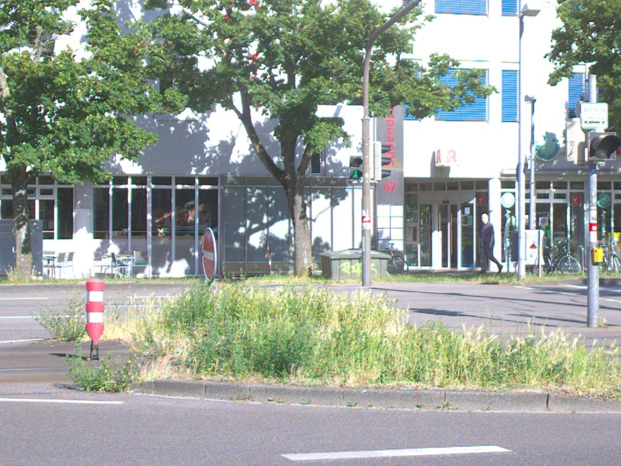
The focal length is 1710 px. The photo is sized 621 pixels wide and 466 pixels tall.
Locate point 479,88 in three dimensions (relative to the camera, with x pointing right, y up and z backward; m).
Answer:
(4.24, 3.58, -42.80)

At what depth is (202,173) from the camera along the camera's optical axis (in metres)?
50.2

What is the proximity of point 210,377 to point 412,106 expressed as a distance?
126ft

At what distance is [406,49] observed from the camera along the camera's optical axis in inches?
1685

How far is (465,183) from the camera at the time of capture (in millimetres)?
54974

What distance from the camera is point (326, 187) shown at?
51231mm

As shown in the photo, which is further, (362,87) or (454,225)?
(454,225)

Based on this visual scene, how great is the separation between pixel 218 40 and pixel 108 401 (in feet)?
98.2

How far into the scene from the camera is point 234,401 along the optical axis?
528 inches

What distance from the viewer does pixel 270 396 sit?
13.3m

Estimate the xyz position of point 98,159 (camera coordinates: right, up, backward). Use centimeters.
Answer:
(-453, 156, -3648)

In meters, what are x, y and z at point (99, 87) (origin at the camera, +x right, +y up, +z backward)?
(-4.53, 3.11, -36.72)

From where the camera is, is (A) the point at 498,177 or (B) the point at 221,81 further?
(A) the point at 498,177

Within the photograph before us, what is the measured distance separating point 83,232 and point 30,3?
49.5 ft

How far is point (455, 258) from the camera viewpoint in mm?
55441

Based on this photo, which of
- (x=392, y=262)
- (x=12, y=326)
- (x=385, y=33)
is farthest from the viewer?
(x=392, y=262)

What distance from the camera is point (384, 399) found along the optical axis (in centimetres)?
1303

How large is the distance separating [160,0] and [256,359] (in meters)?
36.8

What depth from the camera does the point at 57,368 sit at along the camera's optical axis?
1679 centimetres

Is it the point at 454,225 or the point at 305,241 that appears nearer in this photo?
the point at 305,241

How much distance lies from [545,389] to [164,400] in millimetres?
2980

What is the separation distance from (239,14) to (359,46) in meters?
5.63

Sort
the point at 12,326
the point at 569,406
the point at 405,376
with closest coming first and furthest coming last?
the point at 569,406 → the point at 405,376 → the point at 12,326
